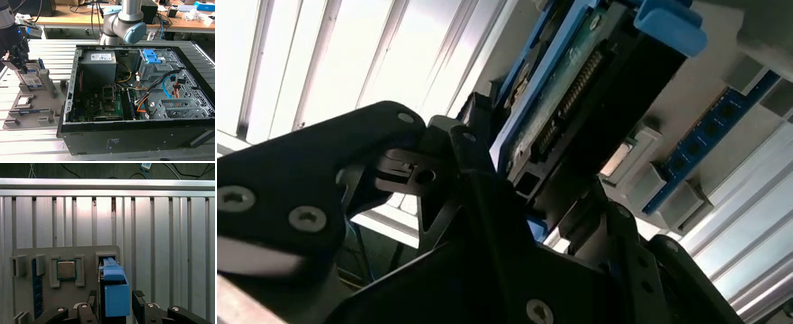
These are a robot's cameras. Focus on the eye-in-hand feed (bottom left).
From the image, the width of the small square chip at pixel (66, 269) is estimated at 0.036 m.
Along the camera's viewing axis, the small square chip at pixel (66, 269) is 0.248 m out.
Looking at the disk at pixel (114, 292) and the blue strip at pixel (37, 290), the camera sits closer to the disk.
